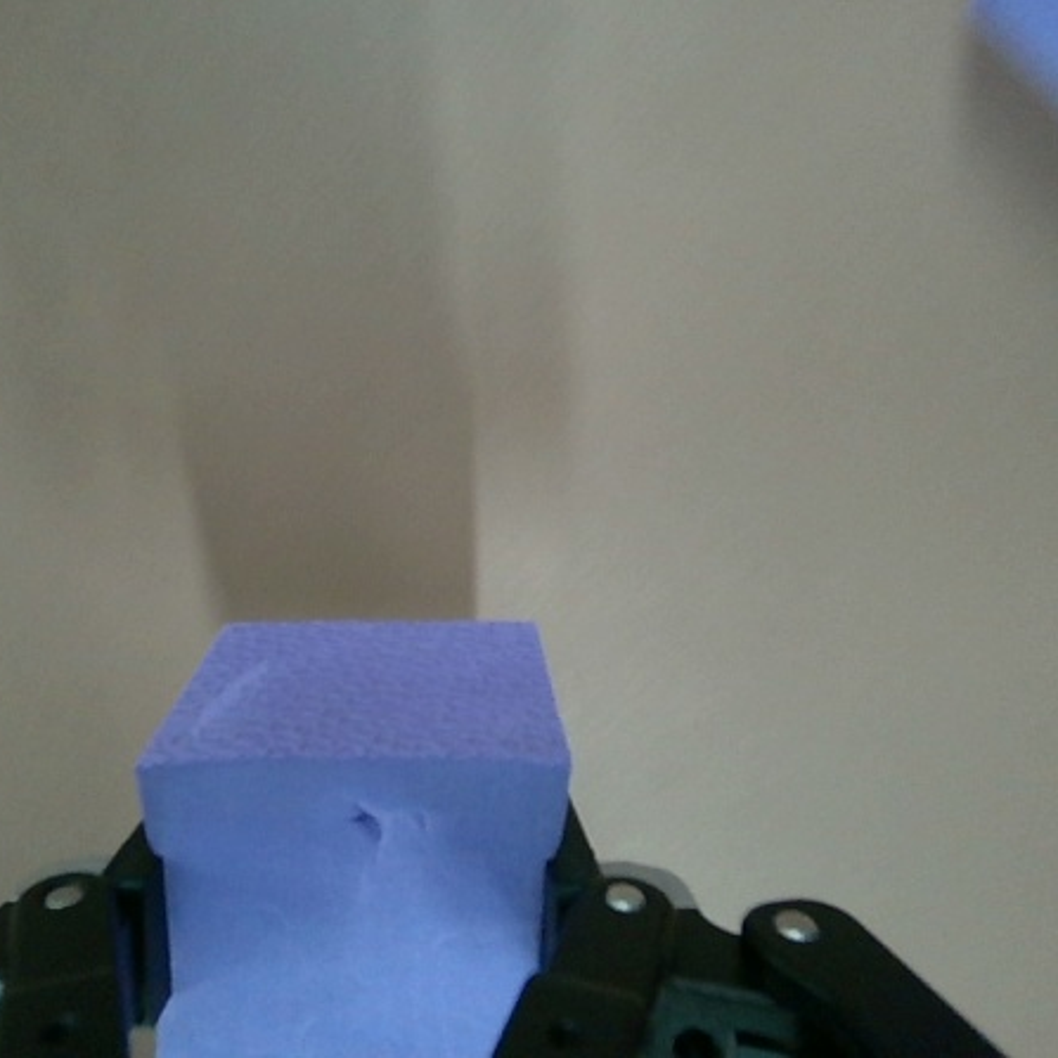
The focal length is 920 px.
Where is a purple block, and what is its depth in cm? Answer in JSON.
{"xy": [353, 784], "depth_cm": 12.2}
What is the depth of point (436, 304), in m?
0.224
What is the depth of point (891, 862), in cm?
24.8
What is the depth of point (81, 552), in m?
0.235
